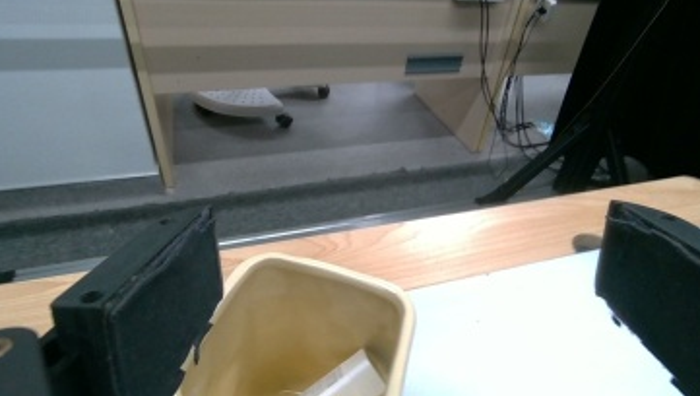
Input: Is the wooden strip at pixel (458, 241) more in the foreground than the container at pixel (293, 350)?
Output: no
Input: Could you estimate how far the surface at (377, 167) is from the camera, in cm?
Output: 159.7
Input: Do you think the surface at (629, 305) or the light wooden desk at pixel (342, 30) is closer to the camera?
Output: surface at (629, 305)
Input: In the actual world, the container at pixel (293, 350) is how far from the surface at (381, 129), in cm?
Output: 166.1
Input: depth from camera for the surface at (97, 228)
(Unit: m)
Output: 1.233
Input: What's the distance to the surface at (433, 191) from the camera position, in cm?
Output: 151.1
